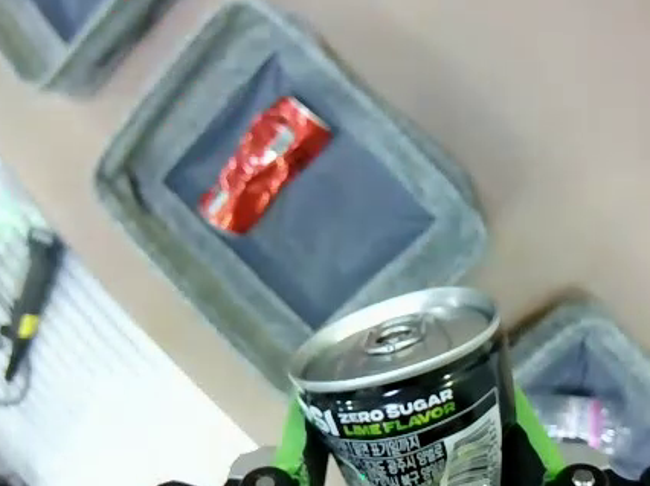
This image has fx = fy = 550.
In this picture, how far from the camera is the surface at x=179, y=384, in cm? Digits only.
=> 67.9
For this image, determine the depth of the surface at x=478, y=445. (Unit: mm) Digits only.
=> 106
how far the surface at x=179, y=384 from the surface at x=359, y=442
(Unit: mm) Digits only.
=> 619
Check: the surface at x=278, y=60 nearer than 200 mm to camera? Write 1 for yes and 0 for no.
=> 0
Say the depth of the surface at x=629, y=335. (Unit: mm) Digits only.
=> 437
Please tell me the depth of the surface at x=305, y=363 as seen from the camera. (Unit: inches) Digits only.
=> 4.7
